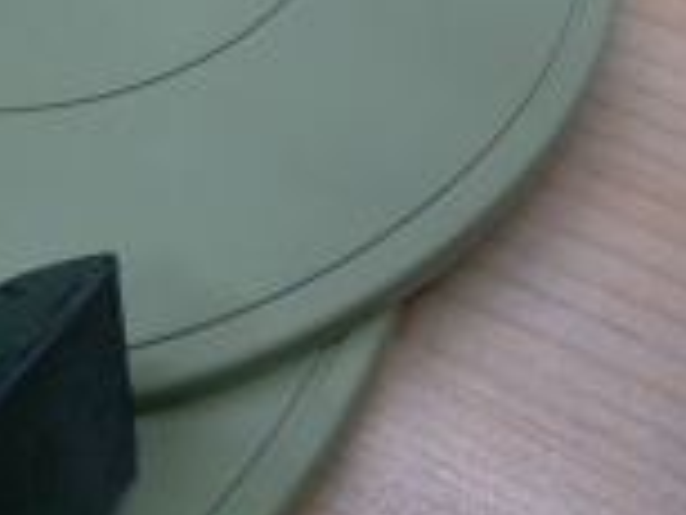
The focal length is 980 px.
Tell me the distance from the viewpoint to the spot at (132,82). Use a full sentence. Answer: The depth at the spot at (132,82) is 10.9 centimeters.
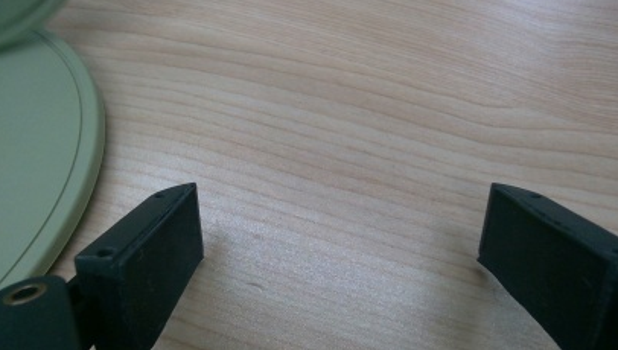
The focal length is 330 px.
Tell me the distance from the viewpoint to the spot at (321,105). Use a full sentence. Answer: The depth at the spot at (321,105) is 13.0 centimeters.
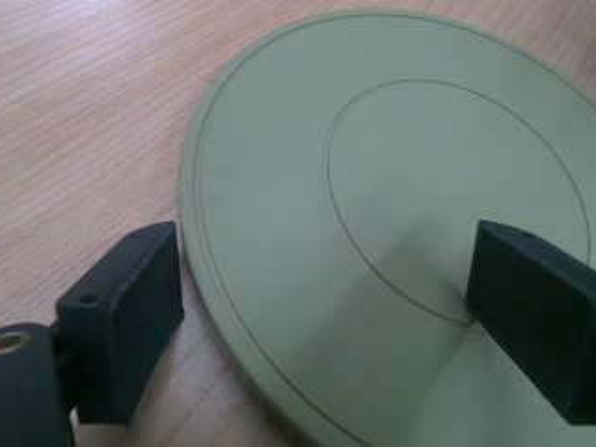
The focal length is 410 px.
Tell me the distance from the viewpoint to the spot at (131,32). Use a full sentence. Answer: The depth at the spot at (131,32) is 13.8 centimeters.
